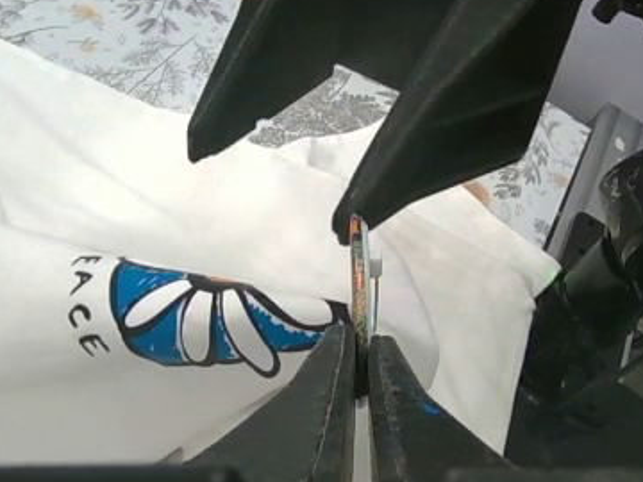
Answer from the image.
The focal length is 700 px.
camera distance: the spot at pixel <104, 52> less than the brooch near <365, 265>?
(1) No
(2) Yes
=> (1) No
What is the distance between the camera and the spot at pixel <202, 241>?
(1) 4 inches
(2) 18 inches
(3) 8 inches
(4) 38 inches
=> (2) 18 inches
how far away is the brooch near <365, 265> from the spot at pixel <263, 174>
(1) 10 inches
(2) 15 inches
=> (2) 15 inches
